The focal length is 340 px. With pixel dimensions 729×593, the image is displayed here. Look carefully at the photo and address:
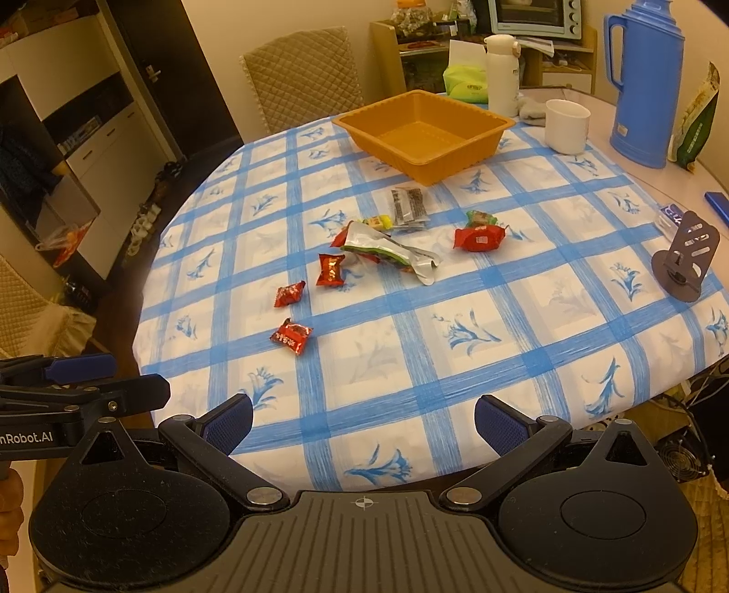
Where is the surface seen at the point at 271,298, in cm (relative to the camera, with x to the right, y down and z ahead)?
(-12.0, -2.2, 43.1)

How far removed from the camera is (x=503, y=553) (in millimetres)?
41

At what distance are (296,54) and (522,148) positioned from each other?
106.3cm

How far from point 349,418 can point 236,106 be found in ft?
5.313

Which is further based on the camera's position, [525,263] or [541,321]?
[525,263]

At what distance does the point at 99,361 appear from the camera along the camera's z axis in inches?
7.60

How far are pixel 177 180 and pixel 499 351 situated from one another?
10.731 feet

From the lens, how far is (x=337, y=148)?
636 mm

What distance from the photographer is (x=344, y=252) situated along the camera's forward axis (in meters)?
0.448

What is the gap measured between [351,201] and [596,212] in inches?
15.00

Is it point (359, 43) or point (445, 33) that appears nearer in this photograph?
point (445, 33)

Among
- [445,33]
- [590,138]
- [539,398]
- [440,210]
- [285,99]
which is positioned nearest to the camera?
[539,398]

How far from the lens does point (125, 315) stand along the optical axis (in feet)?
5.552

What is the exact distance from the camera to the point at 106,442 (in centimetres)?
6.5

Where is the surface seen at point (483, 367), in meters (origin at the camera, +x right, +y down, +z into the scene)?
(0.116, 0.051, 0.316)

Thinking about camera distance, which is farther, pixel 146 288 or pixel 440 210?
pixel 146 288

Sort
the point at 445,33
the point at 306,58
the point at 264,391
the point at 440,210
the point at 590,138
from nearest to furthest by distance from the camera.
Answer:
the point at 264,391
the point at 440,210
the point at 590,138
the point at 445,33
the point at 306,58

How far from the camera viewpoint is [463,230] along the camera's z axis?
404 mm

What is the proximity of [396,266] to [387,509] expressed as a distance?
14.46 inches

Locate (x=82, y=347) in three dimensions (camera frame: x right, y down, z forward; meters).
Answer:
(-1.447, 0.167, 1.300)

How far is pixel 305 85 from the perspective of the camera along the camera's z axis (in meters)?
1.152

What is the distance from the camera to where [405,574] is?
0.039 m

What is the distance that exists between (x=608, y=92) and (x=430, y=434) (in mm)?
1615
